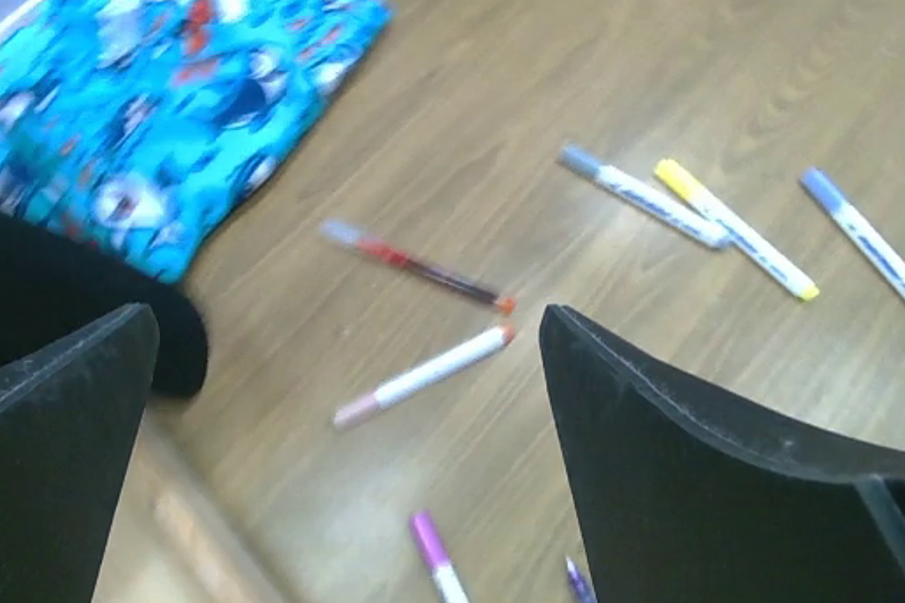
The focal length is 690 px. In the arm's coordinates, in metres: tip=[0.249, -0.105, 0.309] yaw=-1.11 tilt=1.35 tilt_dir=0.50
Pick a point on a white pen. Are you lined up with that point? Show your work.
White pen: pixel (677, 178)
Where the gripper would land, going straight down: (445, 487)
Offset right in the image ≈ 0.165 m
Offset up in the image ≈ 0.188 m
Image right, in the arm's axes = (cos(yaw), sin(yaw)) = (cos(-1.11), sin(-1.11)) = (0.445, -0.896)
Image up, in the arm's axes = (-sin(yaw), cos(yaw)) = (0.896, 0.445)
Move = offset right × image right + offset up × image up = 0.165 × (0.445, -0.896) + 0.188 × (0.896, 0.445) = (0.242, -0.064) m
Goal = tip + move = (0.249, -0.105) + (0.242, -0.064) = (0.491, -0.169) m
Distance to move = √(0.242² + (-0.064)²) = 0.250 m
Lined up (within 0.02 m)? 0.250 ≥ 0.02, so no
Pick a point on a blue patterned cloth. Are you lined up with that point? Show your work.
Blue patterned cloth: pixel (192, 46)
Where the gripper would land, going straight down: (445, 487)
Offset right in the image ≈ -0.174 m
Offset up in the image ≈ 0.316 m
Image right, in the arm's axes = (cos(yaw), sin(yaw)) = (cos(-1.11), sin(-1.11)) = (0.445, -0.896)
Image up, in the arm's axes = (-sin(yaw), cos(yaw)) = (0.896, 0.445)
Move = offset right × image right + offset up × image up = -0.174 × (0.445, -0.896) + 0.316 × (0.896, 0.445) = (0.206, 0.297) m
Goal = tip + move = (0.249, -0.105) + (0.206, 0.297) = (0.455, 0.192) m
Distance to move = √(0.206² + 0.297²) = 0.361 m
Lined up (within 0.02 m)? 0.361 ≥ 0.02, so no
